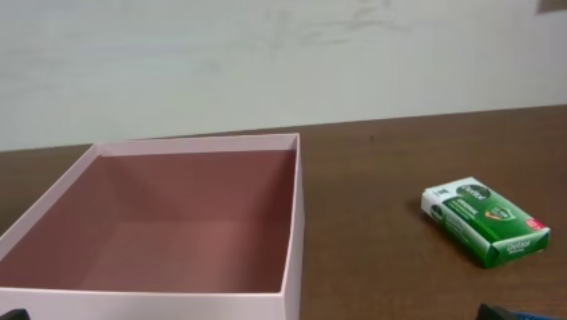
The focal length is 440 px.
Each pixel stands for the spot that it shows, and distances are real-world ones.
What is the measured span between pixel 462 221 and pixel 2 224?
47.6 centimetres

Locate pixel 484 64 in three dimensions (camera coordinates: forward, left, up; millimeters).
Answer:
(605, -265, 126)

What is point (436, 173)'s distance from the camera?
492mm

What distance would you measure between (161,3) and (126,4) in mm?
46

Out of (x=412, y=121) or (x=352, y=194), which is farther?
(x=412, y=121)

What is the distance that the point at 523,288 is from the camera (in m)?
0.332

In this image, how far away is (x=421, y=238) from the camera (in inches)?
15.34

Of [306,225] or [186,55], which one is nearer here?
[306,225]

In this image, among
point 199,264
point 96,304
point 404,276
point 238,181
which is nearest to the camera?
point 96,304

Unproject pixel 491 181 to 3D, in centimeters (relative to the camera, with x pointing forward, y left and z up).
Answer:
(47.0, -21.4, -2.3)

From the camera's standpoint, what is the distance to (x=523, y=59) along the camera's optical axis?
23.68 inches

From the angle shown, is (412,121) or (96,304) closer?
(96,304)

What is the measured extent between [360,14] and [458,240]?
0.318 metres

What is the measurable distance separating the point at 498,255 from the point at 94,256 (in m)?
0.342

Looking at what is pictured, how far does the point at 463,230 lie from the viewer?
366 millimetres

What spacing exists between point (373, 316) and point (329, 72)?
372mm

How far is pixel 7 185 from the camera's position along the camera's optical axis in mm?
546

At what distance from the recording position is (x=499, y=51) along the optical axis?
59.6 centimetres

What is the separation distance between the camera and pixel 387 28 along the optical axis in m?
0.579

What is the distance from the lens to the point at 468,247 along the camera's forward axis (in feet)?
1.198

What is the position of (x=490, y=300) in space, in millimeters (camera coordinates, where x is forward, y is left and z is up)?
(323, -148, -102)

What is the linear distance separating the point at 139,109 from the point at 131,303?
453 millimetres

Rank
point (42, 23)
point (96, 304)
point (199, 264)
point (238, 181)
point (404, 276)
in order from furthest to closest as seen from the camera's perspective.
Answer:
point (42, 23), point (238, 181), point (199, 264), point (404, 276), point (96, 304)
